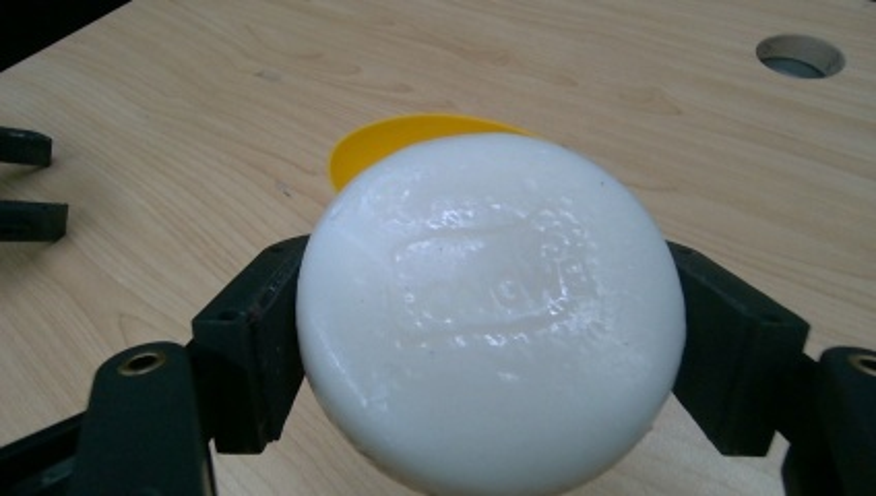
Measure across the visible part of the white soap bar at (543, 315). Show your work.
True span ≈ 6.3 cm
Opposite edges: (298, 315), (682, 315)
Span in the image = 682 - 298 = 384 px
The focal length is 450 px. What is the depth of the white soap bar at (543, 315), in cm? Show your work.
Depth = focal length × true span / span in the image = 450 × 6.3 / 384 = 7.4 cm
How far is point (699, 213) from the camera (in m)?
0.231
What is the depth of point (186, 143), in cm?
30.8
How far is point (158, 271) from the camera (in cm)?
24.8
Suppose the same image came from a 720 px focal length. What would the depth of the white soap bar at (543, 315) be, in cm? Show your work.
Depth = focal length × true span / span in the image = 720 × 6.3 / 384 = 11.8 cm
